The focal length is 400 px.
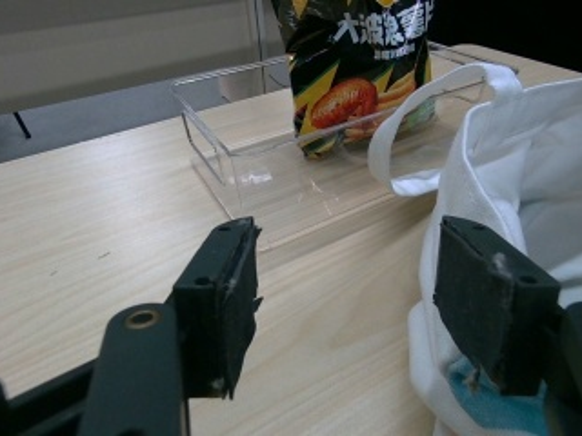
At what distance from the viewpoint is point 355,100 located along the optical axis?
1.050 ft

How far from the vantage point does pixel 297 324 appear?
23.6 centimetres

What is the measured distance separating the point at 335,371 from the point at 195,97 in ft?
0.876

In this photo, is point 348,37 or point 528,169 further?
point 348,37

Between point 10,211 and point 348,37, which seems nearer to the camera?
point 348,37

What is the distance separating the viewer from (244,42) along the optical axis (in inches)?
63.45

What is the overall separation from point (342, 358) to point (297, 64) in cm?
22.9

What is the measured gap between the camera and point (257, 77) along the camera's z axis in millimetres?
384

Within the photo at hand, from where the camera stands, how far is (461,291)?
91 mm

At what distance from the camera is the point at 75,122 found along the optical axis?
2075mm

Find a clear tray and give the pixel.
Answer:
[230, 155]

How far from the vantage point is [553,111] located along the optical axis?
21.0 centimetres

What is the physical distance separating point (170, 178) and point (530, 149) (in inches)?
11.53

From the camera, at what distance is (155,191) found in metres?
0.355

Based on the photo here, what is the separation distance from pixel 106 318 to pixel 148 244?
2.62 inches

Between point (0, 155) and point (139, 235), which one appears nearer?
point (139, 235)

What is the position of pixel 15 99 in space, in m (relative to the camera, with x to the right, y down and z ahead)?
(-0.913, -0.396, 1.363)

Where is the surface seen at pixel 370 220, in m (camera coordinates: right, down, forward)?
(0.062, 0.002, 0.305)
